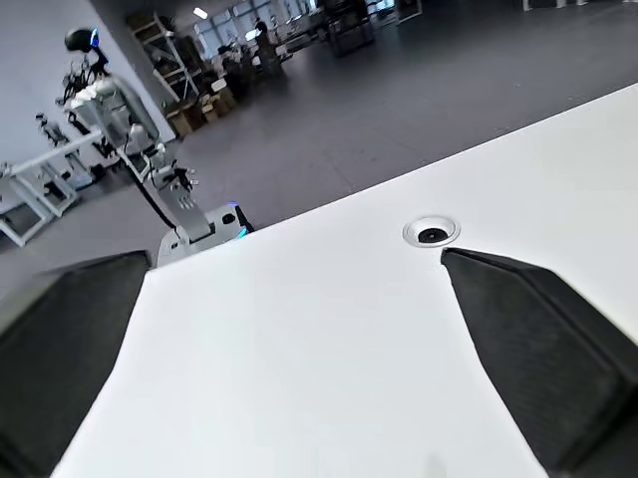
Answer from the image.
dist the surface at (x=348, y=369) to the surface at (x=29, y=361): 25.3 cm
less depth (the surface at (x=362, y=288) vs the surface at (x=407, y=392)): the surface at (x=407, y=392)
range to the surface at (x=414, y=204): 43.7 cm
point-to-point distance the surface at (x=407, y=392)–the surface at (x=428, y=402): 1.7 cm
the surface at (x=404, y=335)/the surface at (x=29, y=361) farther from lens: the surface at (x=404, y=335)
depth of the surface at (x=428, y=402): 23.1 cm
range to the surface at (x=348, y=369): 27.8 cm
distance from the surface at (x=362, y=288) to the surface at (x=404, y=335): 8.1 cm
